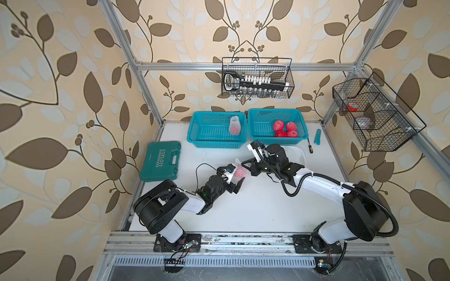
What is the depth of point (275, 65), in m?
0.921
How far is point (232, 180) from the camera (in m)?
0.782
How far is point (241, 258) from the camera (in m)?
0.719
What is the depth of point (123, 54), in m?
0.875
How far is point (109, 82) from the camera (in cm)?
77.7
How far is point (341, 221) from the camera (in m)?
0.530
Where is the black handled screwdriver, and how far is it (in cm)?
(311, 150), 105.9 cm
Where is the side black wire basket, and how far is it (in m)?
(381, 122), 0.748 m
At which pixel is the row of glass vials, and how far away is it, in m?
(244, 92), 0.902 m
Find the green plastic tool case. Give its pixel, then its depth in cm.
(161, 163), 96.3 cm
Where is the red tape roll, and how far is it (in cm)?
(353, 106), 82.4 cm
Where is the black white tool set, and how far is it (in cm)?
(234, 80), 85.1 cm
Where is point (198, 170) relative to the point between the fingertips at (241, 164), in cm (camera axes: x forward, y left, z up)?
-7.2, 19.3, -1.9
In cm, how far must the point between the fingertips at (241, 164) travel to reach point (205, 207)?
26.0
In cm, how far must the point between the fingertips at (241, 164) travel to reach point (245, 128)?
29.9
